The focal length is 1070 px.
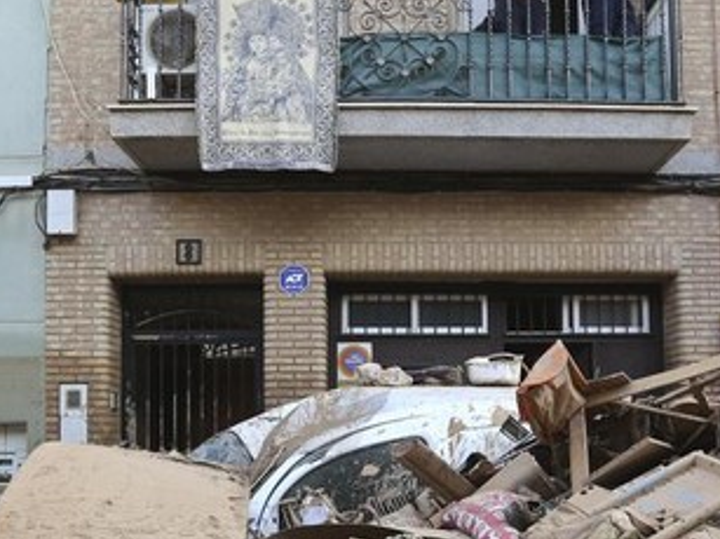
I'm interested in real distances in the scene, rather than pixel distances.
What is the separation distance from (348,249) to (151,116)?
6.77ft

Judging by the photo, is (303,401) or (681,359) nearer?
(303,401)

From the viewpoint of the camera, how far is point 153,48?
9443 mm

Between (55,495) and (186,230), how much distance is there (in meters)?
5.16

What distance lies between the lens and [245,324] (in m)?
10.0

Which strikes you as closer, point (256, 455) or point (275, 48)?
point (256, 455)

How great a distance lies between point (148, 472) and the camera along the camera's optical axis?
5195mm

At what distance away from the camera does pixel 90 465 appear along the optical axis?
511 centimetres

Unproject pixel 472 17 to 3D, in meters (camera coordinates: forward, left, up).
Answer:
(9.89, -1.03, 2.30)

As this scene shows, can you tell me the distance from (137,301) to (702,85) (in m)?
5.70

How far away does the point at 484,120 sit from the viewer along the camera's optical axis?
29.4 feet

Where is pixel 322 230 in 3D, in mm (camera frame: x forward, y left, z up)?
(9707, 336, 344)

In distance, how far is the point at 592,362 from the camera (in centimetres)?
1010

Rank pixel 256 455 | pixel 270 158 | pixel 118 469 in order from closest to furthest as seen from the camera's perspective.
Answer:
pixel 118 469 → pixel 256 455 → pixel 270 158

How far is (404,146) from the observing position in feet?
30.3

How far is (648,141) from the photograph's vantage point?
29.8ft

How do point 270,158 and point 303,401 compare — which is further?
point 270,158

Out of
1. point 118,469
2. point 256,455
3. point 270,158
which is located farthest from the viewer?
point 270,158

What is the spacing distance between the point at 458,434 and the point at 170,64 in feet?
14.7

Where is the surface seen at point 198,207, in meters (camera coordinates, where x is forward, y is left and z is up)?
(9.74, 1.45, 0.55)

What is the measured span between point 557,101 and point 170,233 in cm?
361

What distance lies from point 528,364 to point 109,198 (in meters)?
4.15

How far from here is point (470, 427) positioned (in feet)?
22.5
